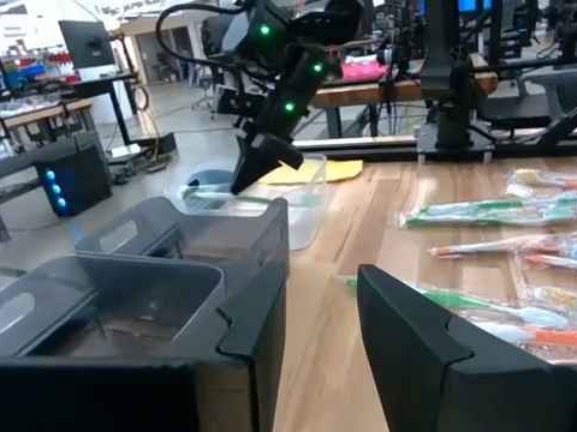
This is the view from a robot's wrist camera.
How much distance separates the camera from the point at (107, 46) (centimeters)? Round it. about 401 centimeters
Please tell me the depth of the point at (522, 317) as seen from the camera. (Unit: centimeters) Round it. about 33 centimeters
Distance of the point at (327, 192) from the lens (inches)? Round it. about 26 inches
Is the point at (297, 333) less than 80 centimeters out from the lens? yes
